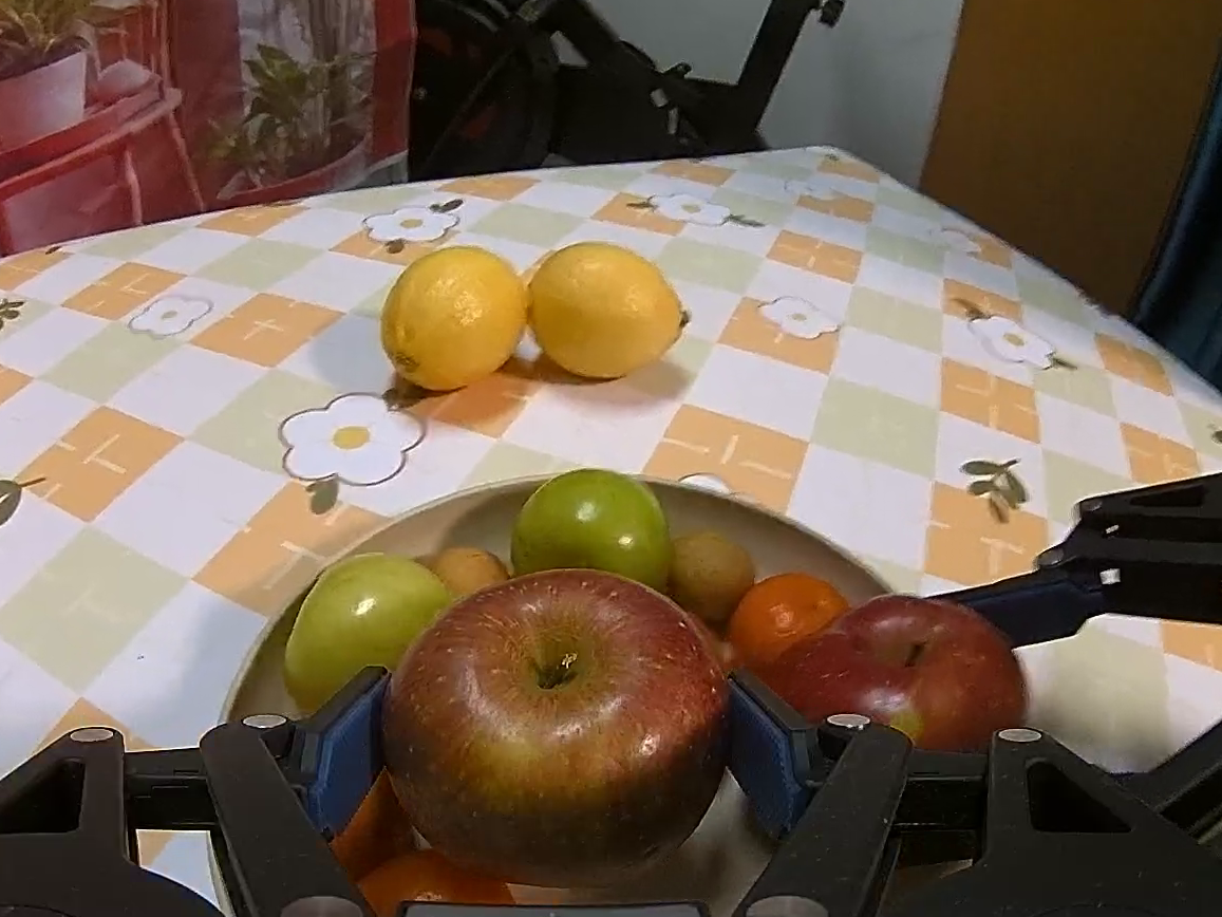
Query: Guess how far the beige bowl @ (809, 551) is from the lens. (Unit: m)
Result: 0.235 m
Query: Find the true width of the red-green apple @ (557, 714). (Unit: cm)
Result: 5.8 cm
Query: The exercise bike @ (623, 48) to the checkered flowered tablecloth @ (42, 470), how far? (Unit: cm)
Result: 110.6 cm
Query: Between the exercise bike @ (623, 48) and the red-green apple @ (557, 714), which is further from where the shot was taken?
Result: the exercise bike
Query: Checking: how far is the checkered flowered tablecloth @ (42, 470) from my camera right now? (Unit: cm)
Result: 27.4 cm
